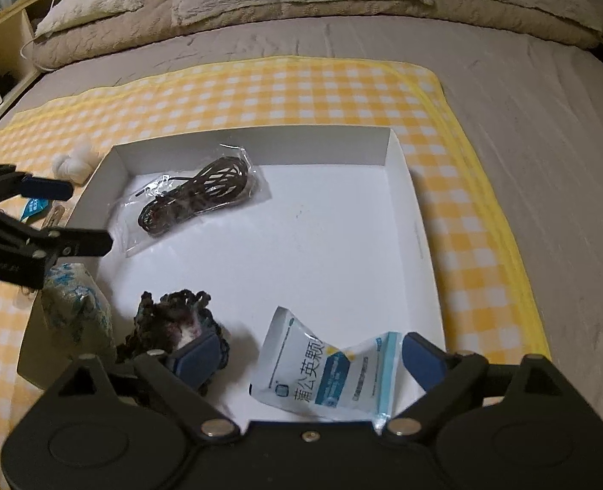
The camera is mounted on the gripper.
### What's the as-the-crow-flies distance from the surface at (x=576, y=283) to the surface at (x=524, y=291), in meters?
0.074 meters.

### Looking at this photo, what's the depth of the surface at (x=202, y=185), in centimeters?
29.3 centimeters.

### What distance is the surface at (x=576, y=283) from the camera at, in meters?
0.225 meters.

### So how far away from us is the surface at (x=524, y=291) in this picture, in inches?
9.0 inches.

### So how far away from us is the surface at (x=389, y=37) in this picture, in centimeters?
55.1 centimeters.

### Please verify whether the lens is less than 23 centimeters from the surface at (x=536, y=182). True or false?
False.

